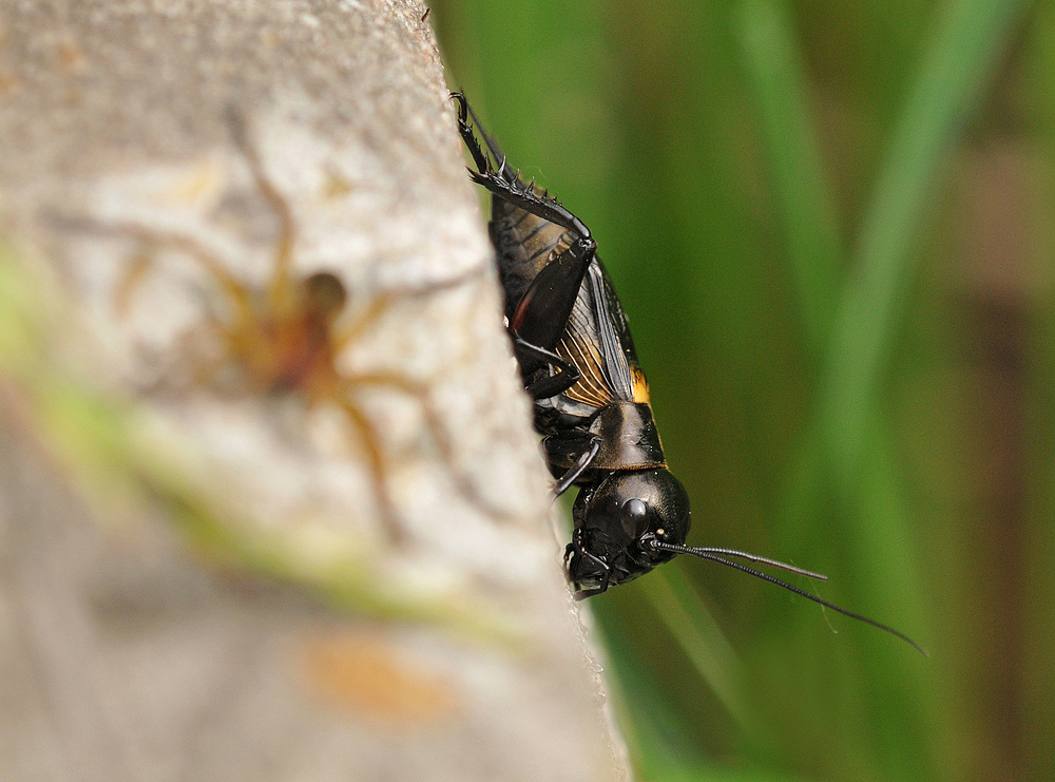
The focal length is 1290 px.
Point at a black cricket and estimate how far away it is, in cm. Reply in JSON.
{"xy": [590, 388], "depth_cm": 5.4}
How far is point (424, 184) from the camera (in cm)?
3.0
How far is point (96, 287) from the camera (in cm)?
2.7
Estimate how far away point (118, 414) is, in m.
0.026
